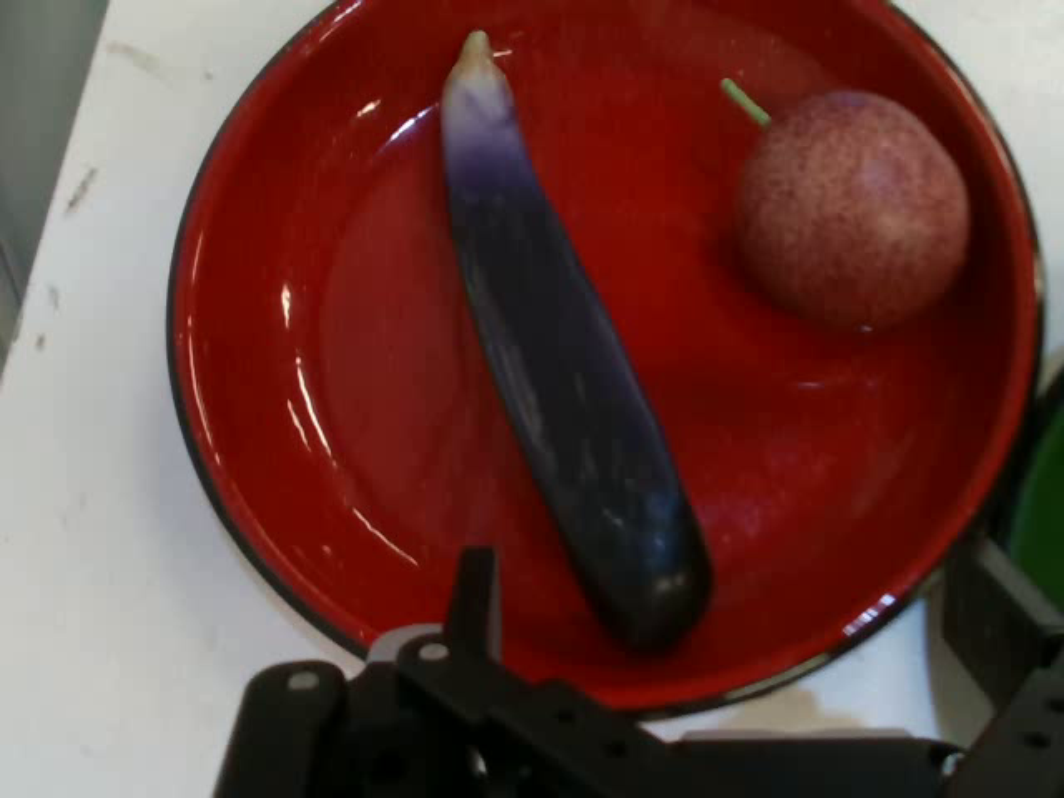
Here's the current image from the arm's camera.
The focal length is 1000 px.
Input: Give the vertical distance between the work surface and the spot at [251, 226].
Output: 0.022 m.
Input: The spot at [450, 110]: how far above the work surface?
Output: 0.028 m.
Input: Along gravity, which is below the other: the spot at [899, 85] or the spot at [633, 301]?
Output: The spot at [633, 301].
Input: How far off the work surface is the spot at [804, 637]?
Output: 0.032 m.
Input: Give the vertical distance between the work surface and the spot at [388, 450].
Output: 0.000 m.
